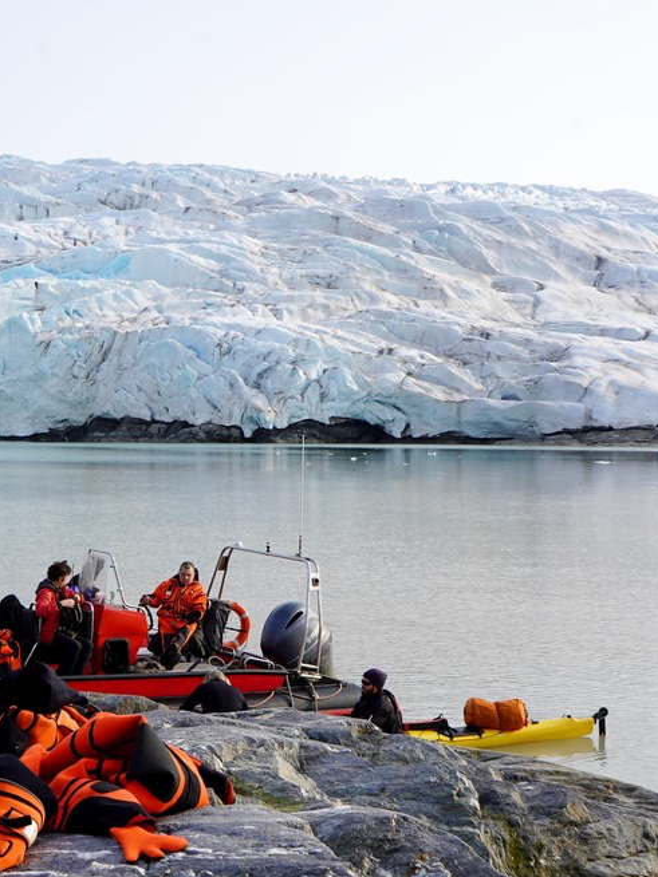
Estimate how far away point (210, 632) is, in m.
8.984
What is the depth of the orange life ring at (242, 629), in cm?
929.7
